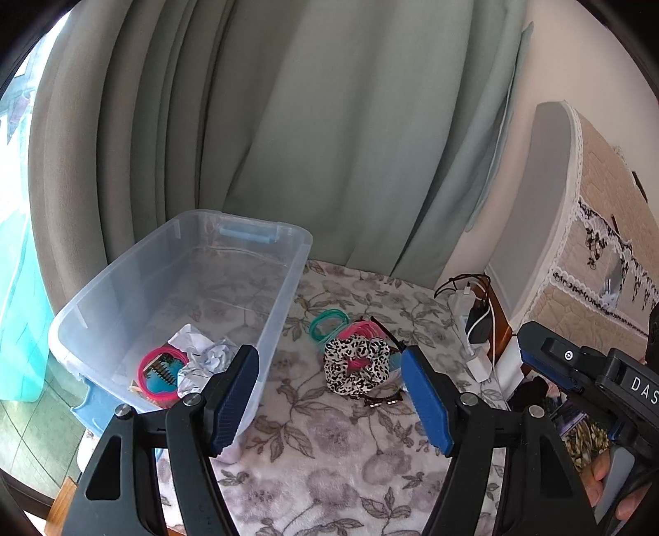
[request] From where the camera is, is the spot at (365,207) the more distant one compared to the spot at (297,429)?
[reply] yep
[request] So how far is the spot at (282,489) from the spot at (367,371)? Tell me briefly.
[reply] I get 7.0 inches.
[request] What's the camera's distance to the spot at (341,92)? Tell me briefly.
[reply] 13.7 inches, roughly.
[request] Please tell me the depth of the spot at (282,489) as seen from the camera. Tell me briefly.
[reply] 8.1 inches, roughly.
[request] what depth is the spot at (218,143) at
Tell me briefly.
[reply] Roughly 16.5 inches.
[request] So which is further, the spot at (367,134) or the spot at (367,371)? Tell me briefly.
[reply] The spot at (367,134) is the more distant one.
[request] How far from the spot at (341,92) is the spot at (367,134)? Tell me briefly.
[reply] Straight line: 3.8 inches.
